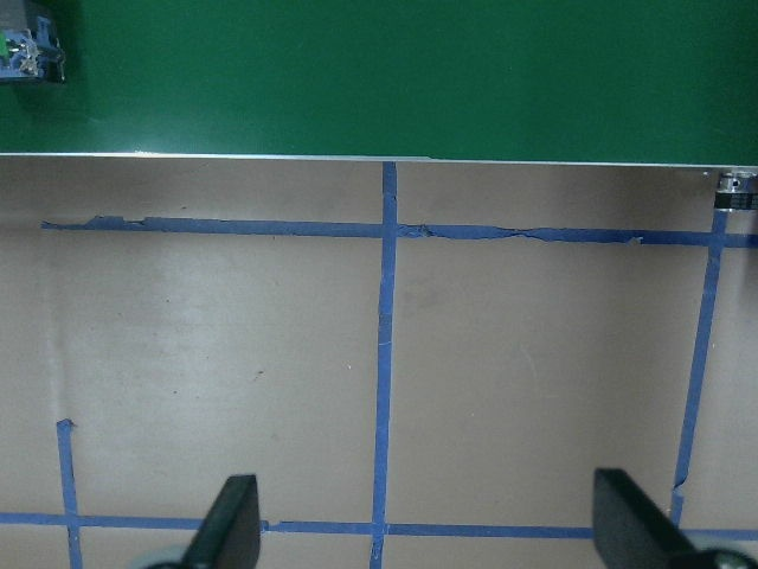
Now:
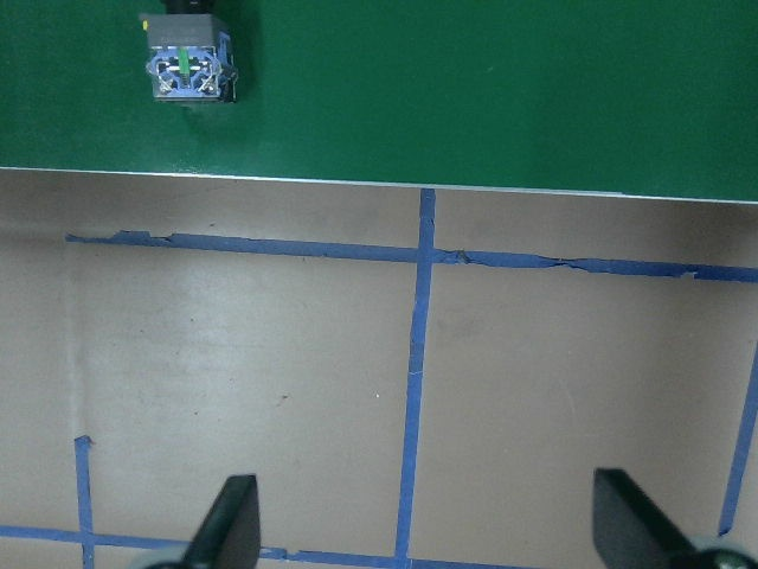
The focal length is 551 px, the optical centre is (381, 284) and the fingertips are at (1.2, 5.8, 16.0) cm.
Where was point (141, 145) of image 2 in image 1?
[111, 127]
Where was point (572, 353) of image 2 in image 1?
[531, 319]
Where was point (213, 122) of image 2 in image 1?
[178, 101]
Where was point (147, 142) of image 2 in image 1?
[116, 124]
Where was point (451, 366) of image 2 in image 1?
[418, 336]
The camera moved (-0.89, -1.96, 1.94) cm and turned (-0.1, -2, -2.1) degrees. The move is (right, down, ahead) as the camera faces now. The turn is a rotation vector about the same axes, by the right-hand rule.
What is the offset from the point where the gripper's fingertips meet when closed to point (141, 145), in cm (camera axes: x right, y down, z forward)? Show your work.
Match in image 1: (111, 127)
Lens distortion: small
Without the rotation = (111, 127) rotated by (0.1, 2, 2.1) degrees = (140, 119)
Shift in y = 119 - 145 = -26 px
Pixels from centre = 119 - 284 = -165 px
Depth = (focal length * move down - pixels from centre * move ahead) / shift = (551 * (-1.96) - (-165) * 1.94) / (-26) = (-1079.96 - (-320.1)) / (-26) = -759.86 / (-26) = 29.2 cm
Right of the camera = (x - centre x) * depth / focal length = (141 - 381) * 29.2 / 551 = -12.7 cm
Down from the camera = (y - centre y) * depth / focal length = (145 - 284) * 29.2 / 551 = -7.4 cm
From the fingertips = (right, down, depth) - fingertips = (-12.7, -7.4, 29.2) - (1.2, 5.8, 16.0) = (-13.9, -13.2, 13.2) cm
Between the fingers? no
